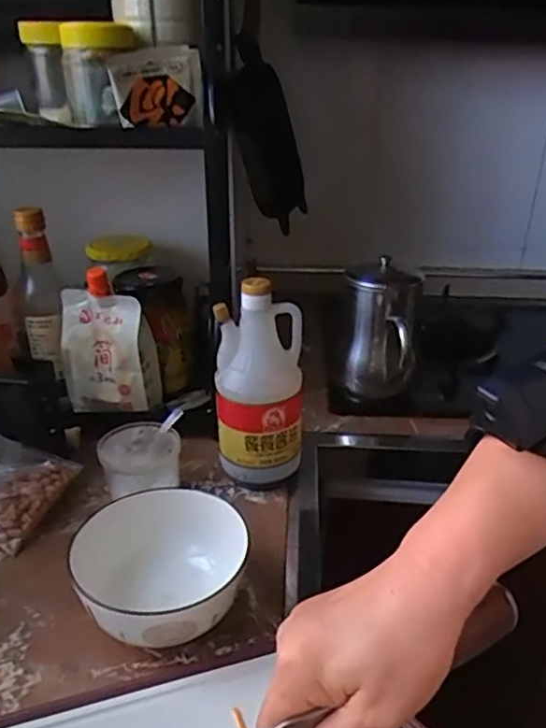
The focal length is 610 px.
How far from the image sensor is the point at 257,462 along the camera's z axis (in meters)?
0.626

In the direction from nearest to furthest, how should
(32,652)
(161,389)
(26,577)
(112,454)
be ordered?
(32,652), (26,577), (112,454), (161,389)

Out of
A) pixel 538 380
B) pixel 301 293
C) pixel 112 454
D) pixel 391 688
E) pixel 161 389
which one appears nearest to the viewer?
pixel 391 688

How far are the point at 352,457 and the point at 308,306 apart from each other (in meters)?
0.502

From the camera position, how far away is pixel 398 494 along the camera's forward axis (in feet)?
2.488

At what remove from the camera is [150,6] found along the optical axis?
0.659m

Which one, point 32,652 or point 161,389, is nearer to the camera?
point 32,652

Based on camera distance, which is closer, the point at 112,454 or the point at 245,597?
the point at 245,597

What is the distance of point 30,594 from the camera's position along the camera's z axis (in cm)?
52.3

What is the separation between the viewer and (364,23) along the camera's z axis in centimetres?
101.3

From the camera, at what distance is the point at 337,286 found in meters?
1.206

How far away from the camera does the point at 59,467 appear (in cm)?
63.3

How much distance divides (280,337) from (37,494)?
284 mm

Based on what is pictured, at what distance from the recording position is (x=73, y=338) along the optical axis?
2.347ft

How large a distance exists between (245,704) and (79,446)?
402 mm

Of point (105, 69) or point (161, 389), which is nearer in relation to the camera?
point (105, 69)

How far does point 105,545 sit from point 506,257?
0.979m

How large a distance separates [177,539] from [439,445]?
355mm

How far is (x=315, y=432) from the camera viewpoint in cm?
76.1

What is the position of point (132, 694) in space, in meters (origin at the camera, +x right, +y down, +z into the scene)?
(-0.098, 0.231, 0.417)

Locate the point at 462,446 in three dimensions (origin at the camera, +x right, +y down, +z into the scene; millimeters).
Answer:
(224, 98, 715)

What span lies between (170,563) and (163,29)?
543 mm

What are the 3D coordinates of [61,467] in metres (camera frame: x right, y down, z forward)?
(-0.220, 0.108, 0.635)
